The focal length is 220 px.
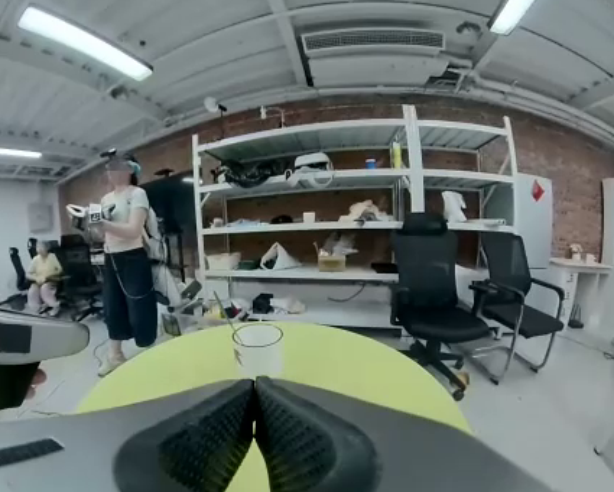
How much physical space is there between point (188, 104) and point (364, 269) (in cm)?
344.4

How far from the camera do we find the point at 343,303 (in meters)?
2.54

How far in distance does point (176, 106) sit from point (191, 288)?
2866 mm

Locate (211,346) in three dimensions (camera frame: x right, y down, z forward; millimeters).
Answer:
(-217, 237, 445)

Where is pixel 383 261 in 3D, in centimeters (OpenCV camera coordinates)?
(89.5, 16.5, 258.0)

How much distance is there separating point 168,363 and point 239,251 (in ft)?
8.35

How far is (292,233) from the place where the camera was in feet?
8.91

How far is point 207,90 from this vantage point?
8.543ft

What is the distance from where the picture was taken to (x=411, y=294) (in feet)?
5.33

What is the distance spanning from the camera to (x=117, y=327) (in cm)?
130.6

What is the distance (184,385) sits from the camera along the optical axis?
0.987ft

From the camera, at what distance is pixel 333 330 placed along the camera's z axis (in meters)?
0.57

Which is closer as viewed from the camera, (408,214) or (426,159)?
(408,214)

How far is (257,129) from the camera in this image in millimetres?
2726

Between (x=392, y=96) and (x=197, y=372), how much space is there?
329.6 centimetres

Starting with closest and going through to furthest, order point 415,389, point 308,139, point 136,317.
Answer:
point 415,389 < point 136,317 < point 308,139

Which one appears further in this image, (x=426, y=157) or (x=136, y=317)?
(x=426, y=157)
